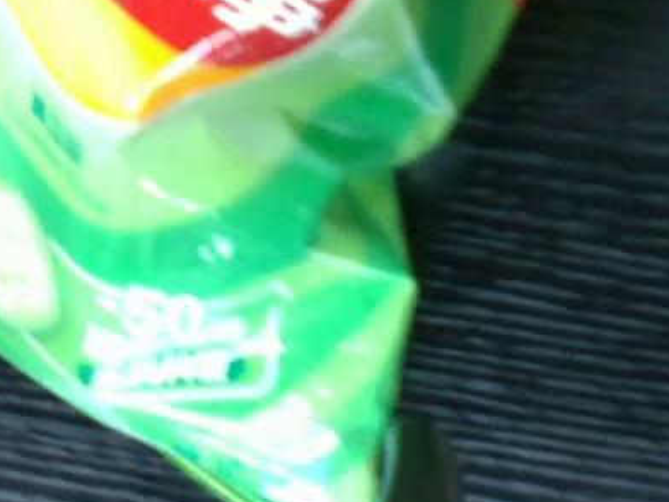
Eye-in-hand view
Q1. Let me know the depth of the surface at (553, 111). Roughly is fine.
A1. 233 millimetres.

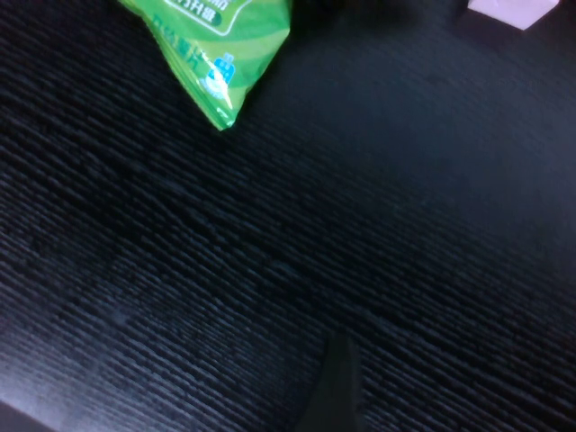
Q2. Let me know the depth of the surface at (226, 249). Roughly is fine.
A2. 293 millimetres.

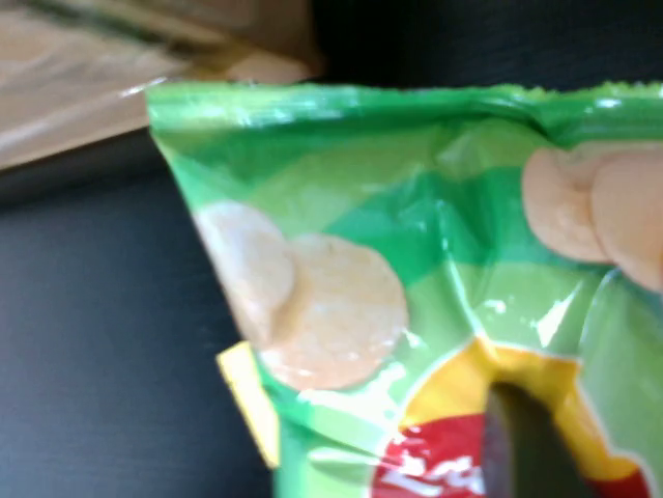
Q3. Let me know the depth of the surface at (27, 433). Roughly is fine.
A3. 257 millimetres.

